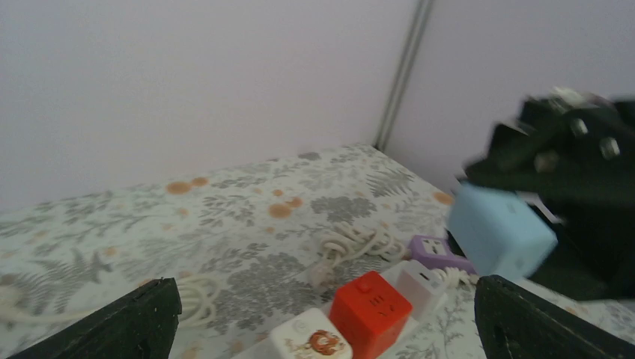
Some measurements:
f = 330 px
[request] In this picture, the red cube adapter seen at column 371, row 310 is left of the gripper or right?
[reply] right
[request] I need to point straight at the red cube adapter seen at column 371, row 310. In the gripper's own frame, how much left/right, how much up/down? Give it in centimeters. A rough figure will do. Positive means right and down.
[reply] [+5, +18]
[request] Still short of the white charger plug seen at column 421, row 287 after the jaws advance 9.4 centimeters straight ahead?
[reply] yes
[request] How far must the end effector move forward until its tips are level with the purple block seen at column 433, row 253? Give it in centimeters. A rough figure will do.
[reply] 33
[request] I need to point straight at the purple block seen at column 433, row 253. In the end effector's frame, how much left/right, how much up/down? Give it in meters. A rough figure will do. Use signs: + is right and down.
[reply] [+0.17, +0.24]
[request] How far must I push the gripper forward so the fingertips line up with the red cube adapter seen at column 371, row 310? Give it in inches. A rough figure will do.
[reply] 6
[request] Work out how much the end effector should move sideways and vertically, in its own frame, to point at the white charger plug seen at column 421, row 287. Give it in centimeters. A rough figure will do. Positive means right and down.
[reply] [+11, +19]
